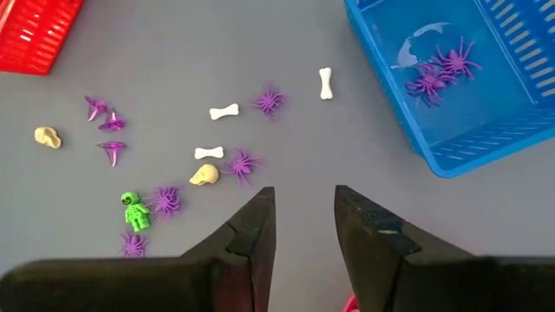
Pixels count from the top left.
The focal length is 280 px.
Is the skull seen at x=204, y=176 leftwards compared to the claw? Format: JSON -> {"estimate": true}
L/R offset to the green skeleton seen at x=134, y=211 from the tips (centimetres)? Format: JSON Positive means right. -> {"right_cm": -13.3}
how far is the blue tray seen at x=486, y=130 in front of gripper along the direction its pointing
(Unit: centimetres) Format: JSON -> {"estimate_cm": 9.3}
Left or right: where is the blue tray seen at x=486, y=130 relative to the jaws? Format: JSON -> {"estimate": "right"}
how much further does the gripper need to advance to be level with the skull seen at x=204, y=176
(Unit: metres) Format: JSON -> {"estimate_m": 0.112}
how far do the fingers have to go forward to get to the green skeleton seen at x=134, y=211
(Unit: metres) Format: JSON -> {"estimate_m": 0.111}
